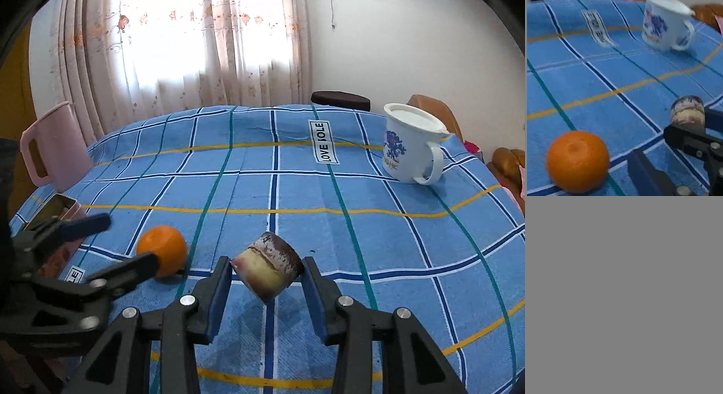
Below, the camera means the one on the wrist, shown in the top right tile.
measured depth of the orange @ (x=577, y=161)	11.8 centimeters
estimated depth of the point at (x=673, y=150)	18.9 centimeters
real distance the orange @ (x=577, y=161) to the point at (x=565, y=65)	16.9 centimeters
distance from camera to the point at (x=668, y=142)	15.5 centimeters
